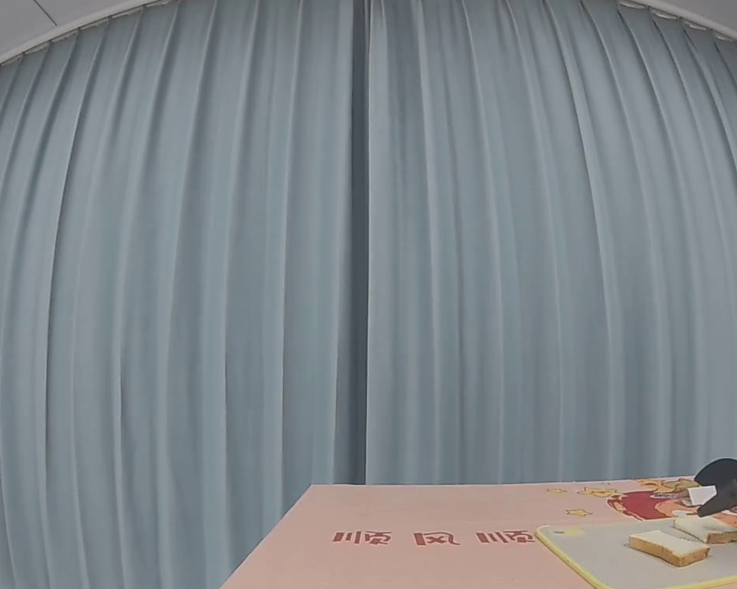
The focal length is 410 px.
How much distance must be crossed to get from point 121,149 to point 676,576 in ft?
6.614

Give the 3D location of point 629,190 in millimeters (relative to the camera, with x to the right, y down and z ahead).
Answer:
(960, -434, 1423)

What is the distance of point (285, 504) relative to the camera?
1.132 m

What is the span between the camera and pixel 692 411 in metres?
1.218

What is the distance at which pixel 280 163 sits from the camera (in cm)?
146.1

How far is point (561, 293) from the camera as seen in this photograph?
1319mm

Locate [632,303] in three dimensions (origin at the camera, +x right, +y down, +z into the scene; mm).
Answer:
(916, -14, 1311)

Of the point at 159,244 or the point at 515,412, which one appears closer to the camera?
the point at 515,412

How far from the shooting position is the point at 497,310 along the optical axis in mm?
1289

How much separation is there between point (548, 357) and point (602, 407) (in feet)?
0.821

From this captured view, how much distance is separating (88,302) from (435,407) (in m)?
1.299

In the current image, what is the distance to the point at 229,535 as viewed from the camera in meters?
1.104

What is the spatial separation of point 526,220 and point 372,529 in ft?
4.027

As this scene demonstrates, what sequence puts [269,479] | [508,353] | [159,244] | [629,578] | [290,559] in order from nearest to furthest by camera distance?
[629,578] < [290,559] < [269,479] < [508,353] < [159,244]

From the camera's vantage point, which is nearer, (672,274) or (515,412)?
(515,412)

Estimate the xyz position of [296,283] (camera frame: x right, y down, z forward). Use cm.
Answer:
(-23.0, -3.9, 133.5)

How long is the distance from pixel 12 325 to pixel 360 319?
1.405 meters

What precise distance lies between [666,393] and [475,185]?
3.205ft

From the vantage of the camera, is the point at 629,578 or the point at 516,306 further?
the point at 516,306

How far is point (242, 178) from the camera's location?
1.459 meters

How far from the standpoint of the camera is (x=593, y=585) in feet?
0.832

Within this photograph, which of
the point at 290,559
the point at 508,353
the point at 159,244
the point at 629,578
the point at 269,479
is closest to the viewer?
the point at 629,578

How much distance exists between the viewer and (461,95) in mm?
1553
